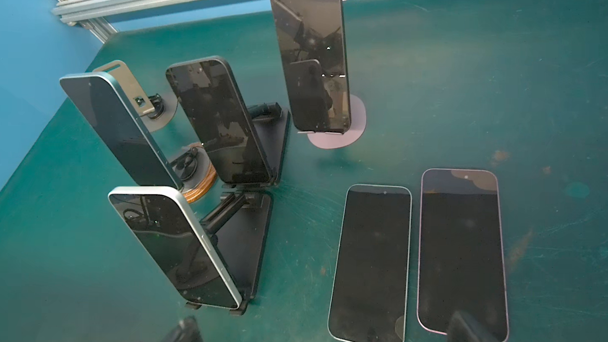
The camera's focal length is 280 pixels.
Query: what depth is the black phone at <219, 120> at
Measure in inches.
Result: Estimated at 11.9 inches.
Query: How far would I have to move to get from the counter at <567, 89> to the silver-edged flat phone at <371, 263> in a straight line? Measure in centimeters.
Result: Around 28.1 centimeters, point to point.
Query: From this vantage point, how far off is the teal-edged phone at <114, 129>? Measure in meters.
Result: It's 0.307 meters away.
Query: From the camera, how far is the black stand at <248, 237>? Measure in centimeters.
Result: 33.6 centimeters from the camera.
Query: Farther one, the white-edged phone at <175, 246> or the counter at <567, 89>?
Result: The counter is the farther one.
